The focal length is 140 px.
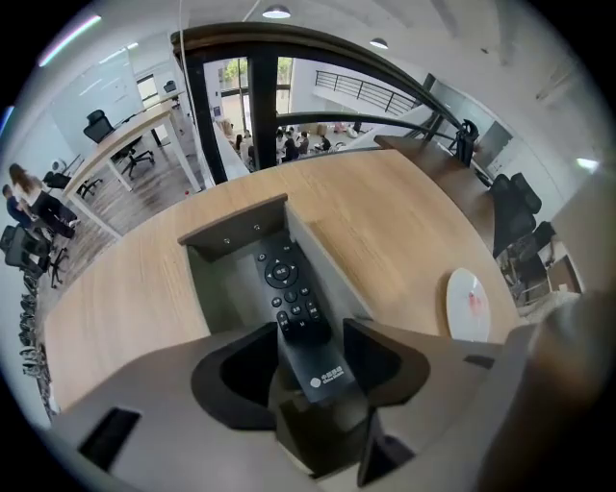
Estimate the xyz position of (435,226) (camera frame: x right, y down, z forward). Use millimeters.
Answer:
(251, -47, 238)

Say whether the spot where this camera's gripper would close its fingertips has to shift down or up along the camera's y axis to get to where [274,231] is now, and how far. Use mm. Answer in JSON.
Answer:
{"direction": "up", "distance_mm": 75}

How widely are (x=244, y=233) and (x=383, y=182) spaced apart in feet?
0.930

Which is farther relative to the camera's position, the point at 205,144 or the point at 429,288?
the point at 205,144

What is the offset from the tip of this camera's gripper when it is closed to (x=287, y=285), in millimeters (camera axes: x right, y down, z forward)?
(-28, -22, 13)

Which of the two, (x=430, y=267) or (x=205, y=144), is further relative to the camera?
(x=205, y=144)

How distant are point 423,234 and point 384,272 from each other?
0.423ft

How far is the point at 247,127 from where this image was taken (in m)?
5.366

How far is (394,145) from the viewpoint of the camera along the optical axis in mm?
433

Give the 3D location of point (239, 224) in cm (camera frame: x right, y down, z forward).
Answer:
(-7.1, -2.5, 13.5)

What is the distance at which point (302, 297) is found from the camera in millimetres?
117

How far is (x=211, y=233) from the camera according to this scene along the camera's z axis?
120 mm

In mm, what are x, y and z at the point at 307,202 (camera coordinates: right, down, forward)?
(-4, -69, 206)

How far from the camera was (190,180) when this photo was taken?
3.145 ft

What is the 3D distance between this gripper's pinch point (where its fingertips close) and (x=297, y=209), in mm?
141

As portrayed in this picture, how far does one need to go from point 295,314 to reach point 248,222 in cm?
10.1

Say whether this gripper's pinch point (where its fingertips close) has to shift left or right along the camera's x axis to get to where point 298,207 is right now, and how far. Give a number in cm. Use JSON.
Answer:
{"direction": "left", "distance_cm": 2.4}

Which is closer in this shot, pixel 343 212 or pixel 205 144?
pixel 343 212

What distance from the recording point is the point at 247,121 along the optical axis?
511.8 cm

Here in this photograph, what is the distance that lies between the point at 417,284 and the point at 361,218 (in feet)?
0.404

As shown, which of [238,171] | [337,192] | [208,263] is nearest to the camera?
[208,263]

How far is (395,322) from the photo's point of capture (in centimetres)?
14.3

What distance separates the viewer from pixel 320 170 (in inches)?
9.88

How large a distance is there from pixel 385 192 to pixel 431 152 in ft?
2.267

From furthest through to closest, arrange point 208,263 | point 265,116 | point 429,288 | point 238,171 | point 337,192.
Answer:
point 238,171 > point 265,116 > point 337,192 > point 429,288 > point 208,263

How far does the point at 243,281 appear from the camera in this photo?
133mm

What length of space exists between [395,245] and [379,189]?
124 millimetres
